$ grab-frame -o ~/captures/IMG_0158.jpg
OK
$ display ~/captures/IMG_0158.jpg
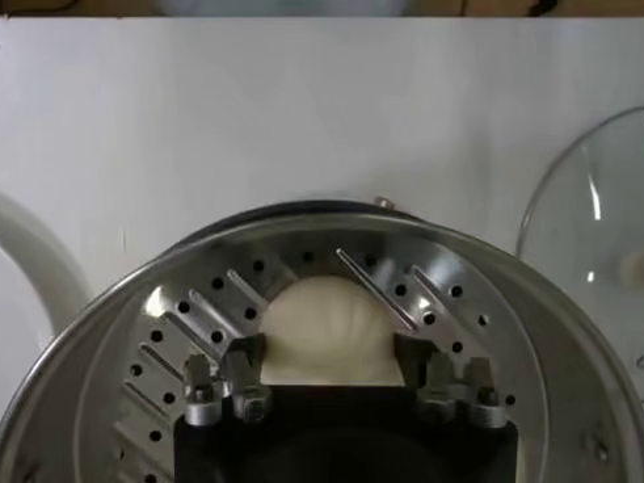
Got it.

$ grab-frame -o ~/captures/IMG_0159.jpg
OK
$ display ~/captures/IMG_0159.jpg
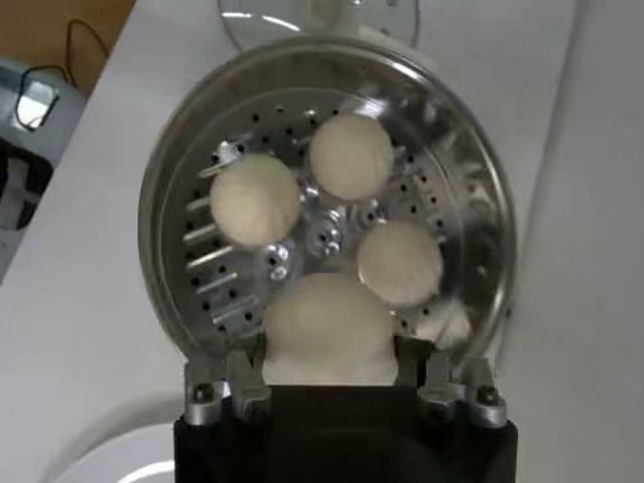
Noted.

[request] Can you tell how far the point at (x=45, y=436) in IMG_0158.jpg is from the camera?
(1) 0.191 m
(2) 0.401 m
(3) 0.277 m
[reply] 1
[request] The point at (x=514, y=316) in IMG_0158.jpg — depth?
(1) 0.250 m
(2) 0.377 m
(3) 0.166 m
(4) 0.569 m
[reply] 1
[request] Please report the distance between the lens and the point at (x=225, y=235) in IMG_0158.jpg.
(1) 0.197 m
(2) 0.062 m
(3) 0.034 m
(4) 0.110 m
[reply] 1
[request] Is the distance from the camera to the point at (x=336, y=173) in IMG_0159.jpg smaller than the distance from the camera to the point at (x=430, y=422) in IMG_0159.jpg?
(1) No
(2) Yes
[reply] 1
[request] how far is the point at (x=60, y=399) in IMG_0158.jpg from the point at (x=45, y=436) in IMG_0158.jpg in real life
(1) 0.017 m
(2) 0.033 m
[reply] 1
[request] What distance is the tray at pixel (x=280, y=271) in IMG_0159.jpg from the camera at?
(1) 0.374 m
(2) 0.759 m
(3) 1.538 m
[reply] 1
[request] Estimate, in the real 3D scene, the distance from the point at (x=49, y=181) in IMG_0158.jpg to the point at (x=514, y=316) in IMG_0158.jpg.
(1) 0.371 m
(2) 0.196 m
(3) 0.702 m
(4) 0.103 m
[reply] 1
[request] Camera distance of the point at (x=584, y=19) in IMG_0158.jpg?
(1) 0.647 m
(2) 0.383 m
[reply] 2
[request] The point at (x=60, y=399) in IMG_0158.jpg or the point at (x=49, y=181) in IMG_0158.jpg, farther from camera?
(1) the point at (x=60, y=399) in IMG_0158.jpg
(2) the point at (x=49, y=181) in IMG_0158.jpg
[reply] 2
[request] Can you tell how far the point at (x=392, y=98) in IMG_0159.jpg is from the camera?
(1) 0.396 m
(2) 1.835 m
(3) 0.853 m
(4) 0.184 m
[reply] 1
